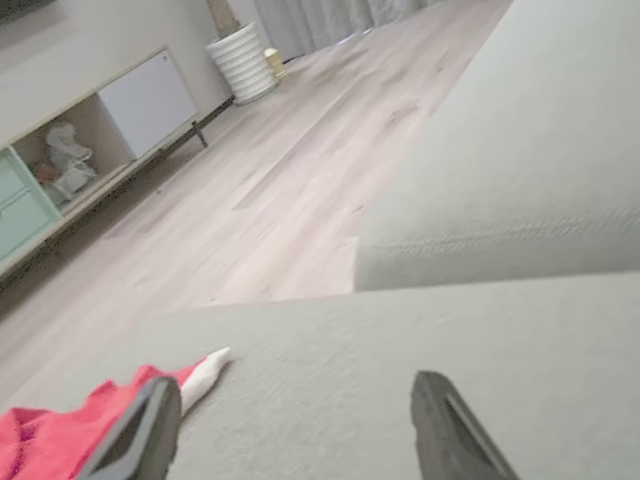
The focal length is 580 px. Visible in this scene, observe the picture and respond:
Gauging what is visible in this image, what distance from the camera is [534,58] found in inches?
30.25

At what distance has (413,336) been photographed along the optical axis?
365mm

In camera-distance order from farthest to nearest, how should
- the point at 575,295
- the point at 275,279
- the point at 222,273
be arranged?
the point at 222,273
the point at 275,279
the point at 575,295

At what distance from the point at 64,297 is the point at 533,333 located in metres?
1.954

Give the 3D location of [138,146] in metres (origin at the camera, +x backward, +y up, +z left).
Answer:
(-2.655, 0.416, 0.818)

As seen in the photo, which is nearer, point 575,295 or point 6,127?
point 575,295

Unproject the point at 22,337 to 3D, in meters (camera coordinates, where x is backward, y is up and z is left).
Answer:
(-1.803, -0.311, 0.973)

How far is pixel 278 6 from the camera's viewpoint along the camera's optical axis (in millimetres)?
4087

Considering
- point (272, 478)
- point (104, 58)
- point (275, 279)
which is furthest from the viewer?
point (104, 58)

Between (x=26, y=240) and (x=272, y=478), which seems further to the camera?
(x=26, y=240)

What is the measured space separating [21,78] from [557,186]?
261.3 cm

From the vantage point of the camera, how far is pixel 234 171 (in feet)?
7.861

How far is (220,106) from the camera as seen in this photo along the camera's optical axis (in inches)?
144.04

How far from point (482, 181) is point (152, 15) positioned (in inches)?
121.64

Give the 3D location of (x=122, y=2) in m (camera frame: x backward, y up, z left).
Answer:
(-3.098, 1.187, 1.001)

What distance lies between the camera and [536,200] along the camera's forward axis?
1.685 feet

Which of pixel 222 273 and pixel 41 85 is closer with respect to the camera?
pixel 222 273

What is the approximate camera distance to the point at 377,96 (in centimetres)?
244.0

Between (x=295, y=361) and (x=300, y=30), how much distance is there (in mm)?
3999

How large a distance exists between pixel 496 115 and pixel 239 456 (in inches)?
19.49

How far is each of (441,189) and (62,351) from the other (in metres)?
1.359

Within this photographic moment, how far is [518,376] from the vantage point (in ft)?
0.955

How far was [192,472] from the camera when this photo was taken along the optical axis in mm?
322
